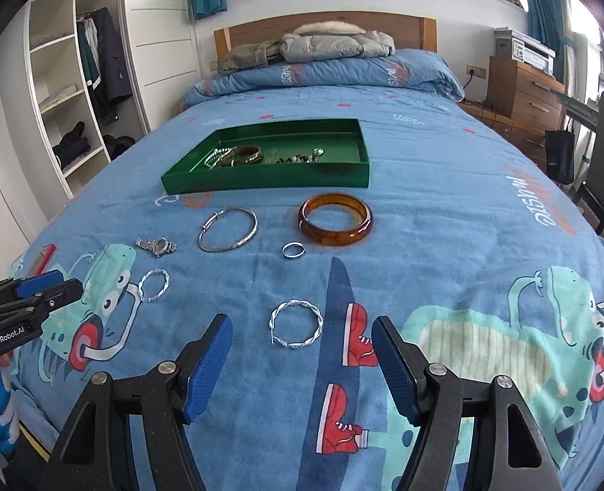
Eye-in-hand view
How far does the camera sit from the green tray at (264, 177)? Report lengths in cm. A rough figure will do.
31 cm.
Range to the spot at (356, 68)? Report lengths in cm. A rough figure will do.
100 cm.
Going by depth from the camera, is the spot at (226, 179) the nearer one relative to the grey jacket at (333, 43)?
Yes.
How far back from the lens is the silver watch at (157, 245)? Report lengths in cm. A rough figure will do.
26 cm.
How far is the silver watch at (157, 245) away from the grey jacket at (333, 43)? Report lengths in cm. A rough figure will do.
127 cm.
